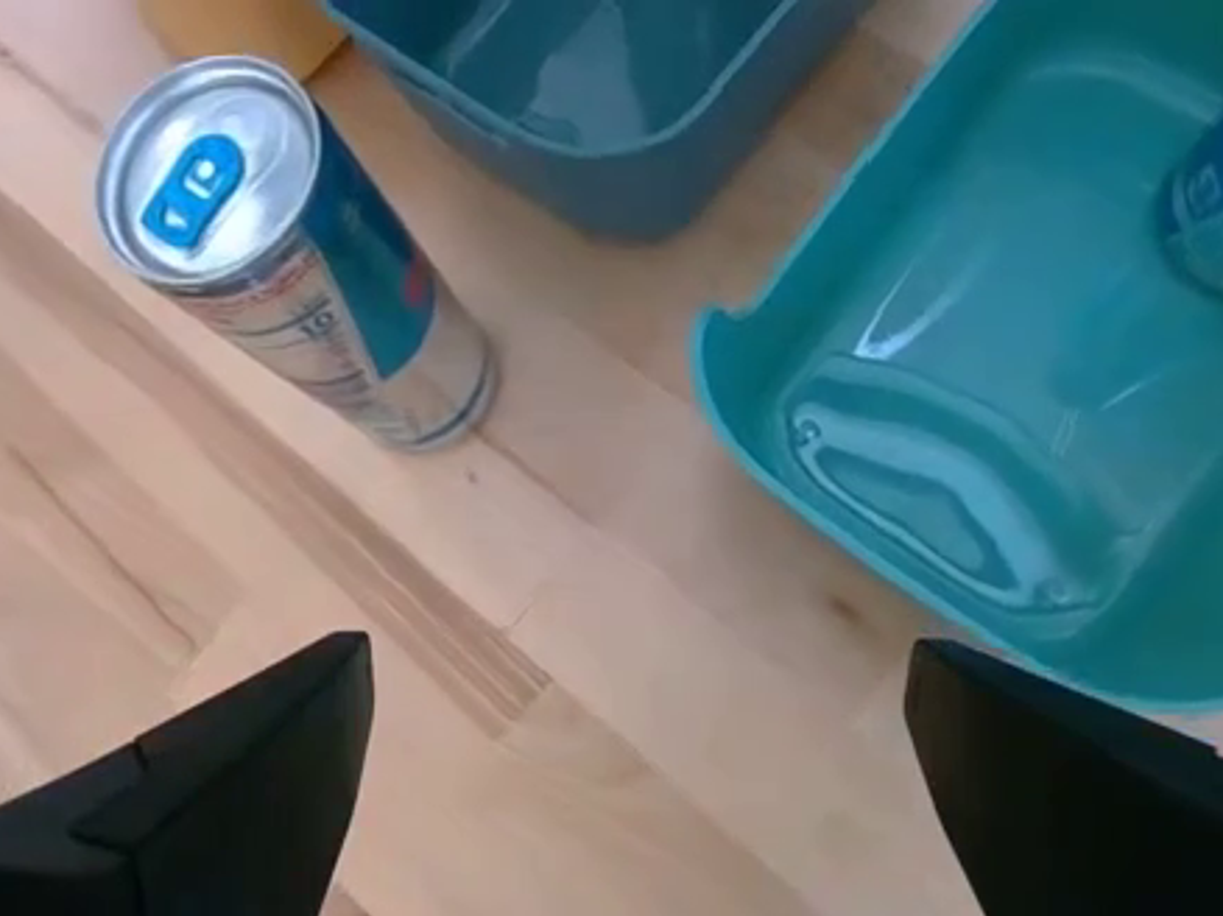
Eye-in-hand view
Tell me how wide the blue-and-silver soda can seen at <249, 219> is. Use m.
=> approx. 0.047 m
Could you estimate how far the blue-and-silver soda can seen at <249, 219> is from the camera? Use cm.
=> approx. 18.2 cm
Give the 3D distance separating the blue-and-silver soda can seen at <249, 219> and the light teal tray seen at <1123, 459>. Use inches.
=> approx. 9.6 in
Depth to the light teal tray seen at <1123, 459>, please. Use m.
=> approx. 0.260 m
